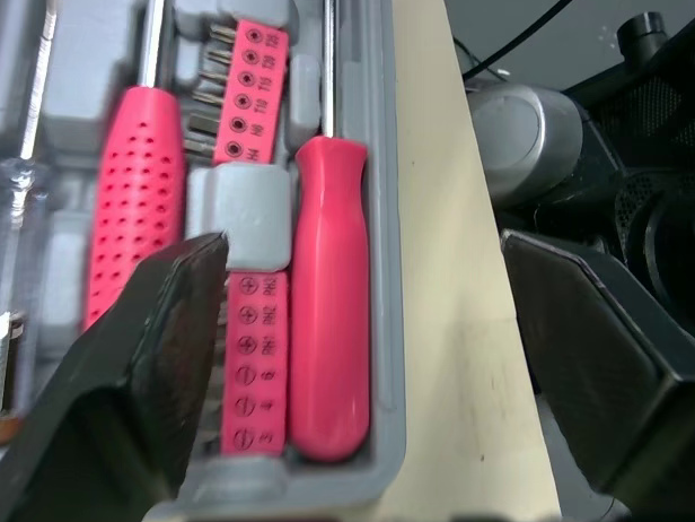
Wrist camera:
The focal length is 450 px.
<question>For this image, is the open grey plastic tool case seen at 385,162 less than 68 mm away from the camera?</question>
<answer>no</answer>
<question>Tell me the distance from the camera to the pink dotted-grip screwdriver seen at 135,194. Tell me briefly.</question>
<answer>Depth: 108 mm.</answer>
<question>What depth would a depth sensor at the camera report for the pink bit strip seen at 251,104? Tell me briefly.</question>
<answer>Depth: 126 mm.</answer>
